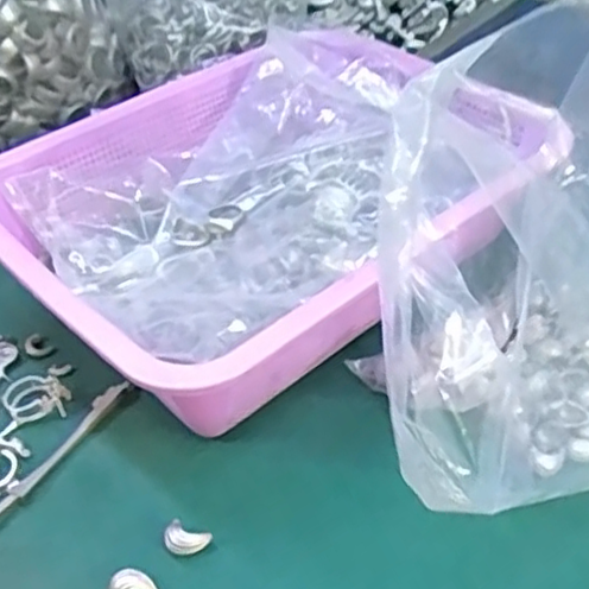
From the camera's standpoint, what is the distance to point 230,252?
446mm

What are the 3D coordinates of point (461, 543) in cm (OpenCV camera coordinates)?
(7.4, 11.0, 34.6)

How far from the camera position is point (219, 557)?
347mm

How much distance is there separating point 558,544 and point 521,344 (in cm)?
10.7

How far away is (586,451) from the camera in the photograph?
0.375 meters

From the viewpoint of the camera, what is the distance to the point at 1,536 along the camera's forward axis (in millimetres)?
354

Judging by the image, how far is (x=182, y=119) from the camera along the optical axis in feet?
1.672

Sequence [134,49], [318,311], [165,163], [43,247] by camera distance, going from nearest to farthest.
[318,311], [43,247], [165,163], [134,49]

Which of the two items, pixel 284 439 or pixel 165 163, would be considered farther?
pixel 165 163

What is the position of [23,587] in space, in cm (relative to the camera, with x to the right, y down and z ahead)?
(-11.7, 12.6, 33.6)

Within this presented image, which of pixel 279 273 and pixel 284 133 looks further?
pixel 284 133

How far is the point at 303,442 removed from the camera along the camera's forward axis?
15.50 inches

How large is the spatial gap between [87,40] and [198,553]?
1.239 ft

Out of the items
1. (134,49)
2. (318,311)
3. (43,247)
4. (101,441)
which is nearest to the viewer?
(318,311)

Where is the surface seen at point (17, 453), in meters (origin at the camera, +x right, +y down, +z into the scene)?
(-0.136, 0.078, 0.384)

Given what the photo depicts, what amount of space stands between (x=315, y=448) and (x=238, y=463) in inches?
1.54

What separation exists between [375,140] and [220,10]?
0.647ft

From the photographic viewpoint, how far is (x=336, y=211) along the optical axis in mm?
453

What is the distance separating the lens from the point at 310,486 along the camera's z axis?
373 millimetres

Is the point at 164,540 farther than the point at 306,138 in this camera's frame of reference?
No

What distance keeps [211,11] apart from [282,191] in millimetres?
191

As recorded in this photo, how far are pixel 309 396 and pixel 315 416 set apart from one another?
0.047 feet

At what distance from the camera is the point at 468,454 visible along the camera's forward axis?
13.20 inches
